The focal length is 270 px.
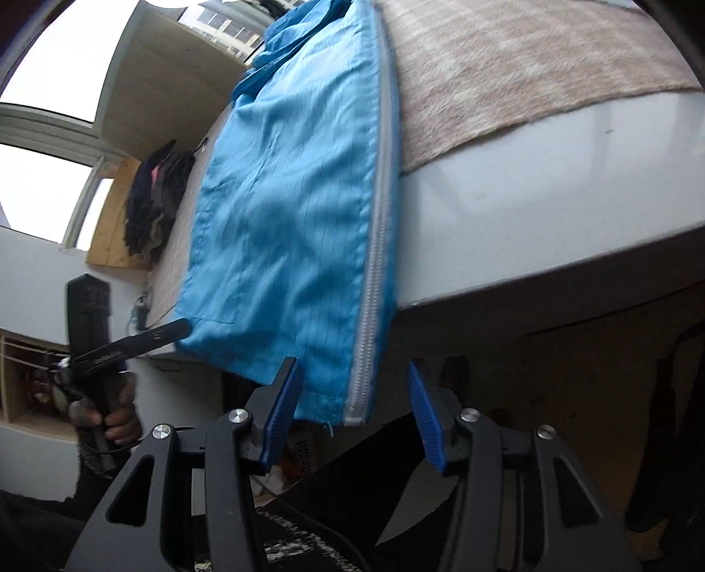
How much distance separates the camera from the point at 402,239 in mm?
135

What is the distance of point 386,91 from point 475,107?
0.063 meters

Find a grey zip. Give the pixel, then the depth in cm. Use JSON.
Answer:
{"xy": [379, 264], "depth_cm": 12.3}

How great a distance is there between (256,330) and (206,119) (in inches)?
27.22

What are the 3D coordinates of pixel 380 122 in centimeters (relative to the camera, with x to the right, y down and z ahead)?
(1.6, -10.0, 13.6)

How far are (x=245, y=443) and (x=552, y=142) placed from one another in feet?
0.567

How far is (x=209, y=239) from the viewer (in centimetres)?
26.7

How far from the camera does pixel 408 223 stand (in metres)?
0.133

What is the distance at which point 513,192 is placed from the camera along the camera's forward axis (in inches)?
3.86

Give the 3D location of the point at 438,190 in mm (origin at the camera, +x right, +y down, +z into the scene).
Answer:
(43, -51, 124)

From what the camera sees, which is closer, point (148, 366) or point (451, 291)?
point (451, 291)

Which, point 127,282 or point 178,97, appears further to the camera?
point 127,282

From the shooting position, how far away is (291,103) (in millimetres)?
199

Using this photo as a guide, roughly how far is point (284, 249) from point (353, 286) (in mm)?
61

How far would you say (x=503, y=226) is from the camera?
0.101 m

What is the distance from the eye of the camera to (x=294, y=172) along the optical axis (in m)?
0.165

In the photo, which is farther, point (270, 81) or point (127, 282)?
point (127, 282)

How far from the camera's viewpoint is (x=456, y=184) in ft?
0.385
